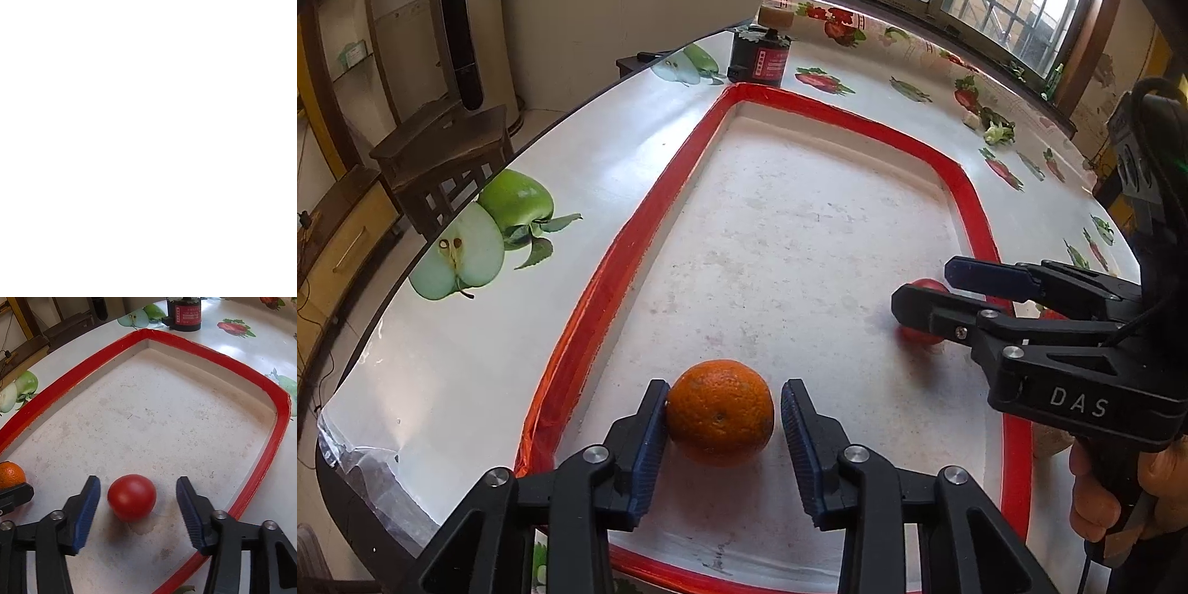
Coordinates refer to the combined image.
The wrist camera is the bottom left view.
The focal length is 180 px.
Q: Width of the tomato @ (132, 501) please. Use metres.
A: about 0.032 meters
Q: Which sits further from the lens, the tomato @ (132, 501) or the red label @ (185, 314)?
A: the red label
